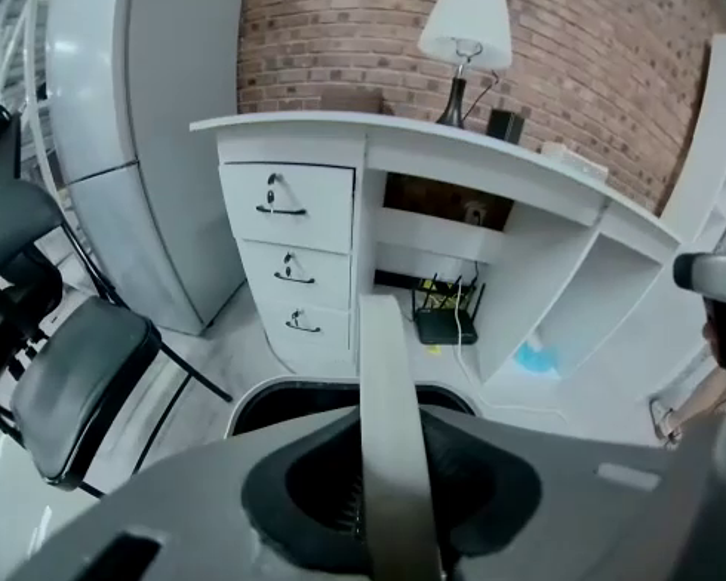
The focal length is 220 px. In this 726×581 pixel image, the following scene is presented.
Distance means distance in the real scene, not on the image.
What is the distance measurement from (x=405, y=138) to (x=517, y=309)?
0.60 metres

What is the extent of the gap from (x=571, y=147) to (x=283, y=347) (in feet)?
4.69

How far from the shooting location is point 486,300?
0.86 metres

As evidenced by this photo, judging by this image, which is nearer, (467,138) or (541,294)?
(467,138)

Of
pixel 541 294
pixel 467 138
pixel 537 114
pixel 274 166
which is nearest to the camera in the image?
pixel 467 138

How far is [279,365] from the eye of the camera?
0.79 meters

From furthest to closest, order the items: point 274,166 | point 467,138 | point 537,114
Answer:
point 537,114 > point 274,166 > point 467,138

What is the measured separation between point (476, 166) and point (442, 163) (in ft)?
0.21

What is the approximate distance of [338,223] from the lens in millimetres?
450

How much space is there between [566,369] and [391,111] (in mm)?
1206

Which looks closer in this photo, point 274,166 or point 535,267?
point 274,166

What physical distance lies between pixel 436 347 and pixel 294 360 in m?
0.57

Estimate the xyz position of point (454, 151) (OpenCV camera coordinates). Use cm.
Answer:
(15.5, -24.6, 33.8)

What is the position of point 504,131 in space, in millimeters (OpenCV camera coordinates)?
(429, -508, 534)

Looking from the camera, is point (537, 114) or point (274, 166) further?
point (537, 114)

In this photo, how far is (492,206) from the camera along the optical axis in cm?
85.5

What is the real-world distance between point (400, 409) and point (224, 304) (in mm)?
1117

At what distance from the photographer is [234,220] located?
0.49 metres

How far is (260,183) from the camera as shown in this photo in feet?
1.38

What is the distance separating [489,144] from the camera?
0.26 metres

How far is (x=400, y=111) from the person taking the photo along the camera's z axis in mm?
711

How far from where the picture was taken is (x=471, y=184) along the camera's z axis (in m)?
0.37

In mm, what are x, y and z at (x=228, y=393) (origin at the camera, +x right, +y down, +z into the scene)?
(-474, 354, 687)
